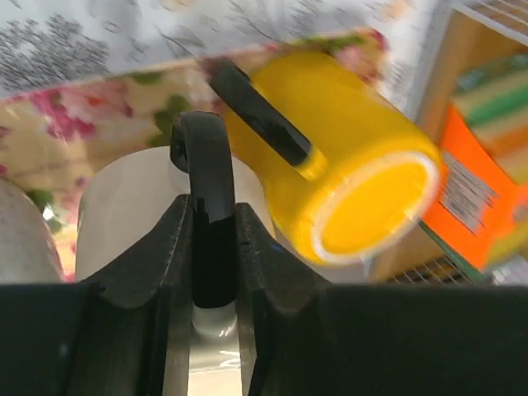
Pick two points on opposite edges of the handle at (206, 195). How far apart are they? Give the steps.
True size ≈ 6.1 cm
Edges: (193, 113), (224, 305)
Size in pixels = √((224 − 193)² + (305 − 113)²) = 194 px
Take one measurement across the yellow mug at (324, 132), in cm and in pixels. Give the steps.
True size ≈ 11.5 cm
Edges: (281, 56), (389, 244)
Size in pixels = √((389 − 281)² + (244 − 56)²) = 217 px
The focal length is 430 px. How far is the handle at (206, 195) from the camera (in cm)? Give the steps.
Depth = focal length × true size ÷ size in pixels = 430 × 6.1 ÷ 194 = 13.5 cm
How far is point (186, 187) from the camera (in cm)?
16.1
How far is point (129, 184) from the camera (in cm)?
16.8
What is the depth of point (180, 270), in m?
0.086
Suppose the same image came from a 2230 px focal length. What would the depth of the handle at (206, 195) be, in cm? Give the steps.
Depth = focal length × true size ÷ size in pixels = 2230 × 6.1 ÷ 194 = 70.1 cm
